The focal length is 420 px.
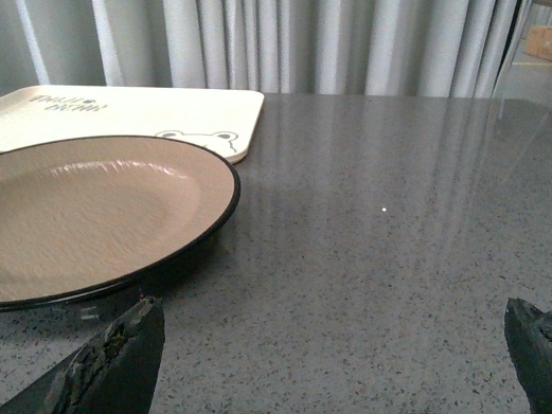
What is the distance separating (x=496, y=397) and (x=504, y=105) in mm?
591

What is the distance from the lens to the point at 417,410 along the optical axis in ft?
0.653

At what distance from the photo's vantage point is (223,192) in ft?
0.982

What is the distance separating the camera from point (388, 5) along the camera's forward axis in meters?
0.659

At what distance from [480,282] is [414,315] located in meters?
0.064

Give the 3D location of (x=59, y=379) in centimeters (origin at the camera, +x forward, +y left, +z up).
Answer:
(7.1, 3.6, -2.9)

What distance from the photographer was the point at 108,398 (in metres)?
0.076

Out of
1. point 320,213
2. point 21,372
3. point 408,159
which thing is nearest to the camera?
point 21,372

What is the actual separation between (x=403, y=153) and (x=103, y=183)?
0.327 metres

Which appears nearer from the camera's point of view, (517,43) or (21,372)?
(21,372)

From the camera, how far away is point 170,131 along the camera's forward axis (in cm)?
54.4

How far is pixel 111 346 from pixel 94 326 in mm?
192

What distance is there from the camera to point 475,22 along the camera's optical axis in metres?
0.658

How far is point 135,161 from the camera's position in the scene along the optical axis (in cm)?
37.4

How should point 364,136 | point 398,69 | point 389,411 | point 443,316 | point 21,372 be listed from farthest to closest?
point 398,69
point 364,136
point 443,316
point 21,372
point 389,411

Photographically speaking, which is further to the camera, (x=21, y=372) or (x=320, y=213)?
(x=320, y=213)

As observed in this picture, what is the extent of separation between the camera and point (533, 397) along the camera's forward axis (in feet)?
0.284

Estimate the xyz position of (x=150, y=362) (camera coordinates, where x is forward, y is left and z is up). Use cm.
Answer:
(9.2, 2.7, -3.4)

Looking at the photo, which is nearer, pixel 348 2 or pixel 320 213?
pixel 320 213

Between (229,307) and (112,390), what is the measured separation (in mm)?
188

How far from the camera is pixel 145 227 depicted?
31.5 cm

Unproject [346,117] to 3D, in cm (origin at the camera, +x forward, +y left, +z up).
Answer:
(61.4, -10.3, 13.1)

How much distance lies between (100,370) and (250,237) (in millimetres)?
262
